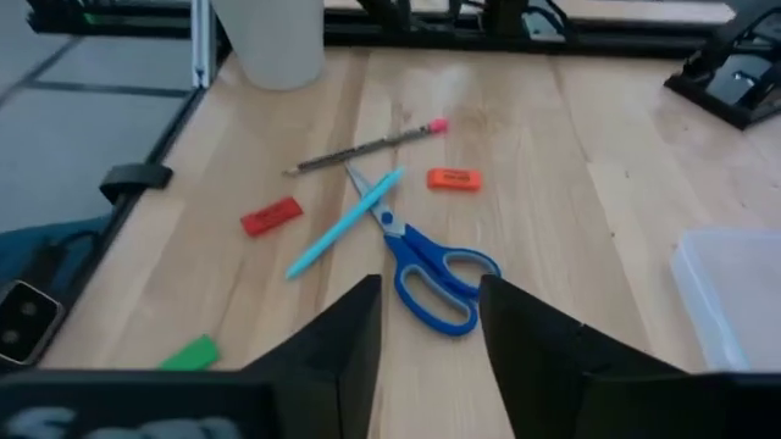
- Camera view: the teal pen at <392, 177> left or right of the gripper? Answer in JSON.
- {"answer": "left"}
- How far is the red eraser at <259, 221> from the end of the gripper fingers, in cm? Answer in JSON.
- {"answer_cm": 25.4}
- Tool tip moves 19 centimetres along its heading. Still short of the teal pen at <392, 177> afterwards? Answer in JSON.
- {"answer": true}
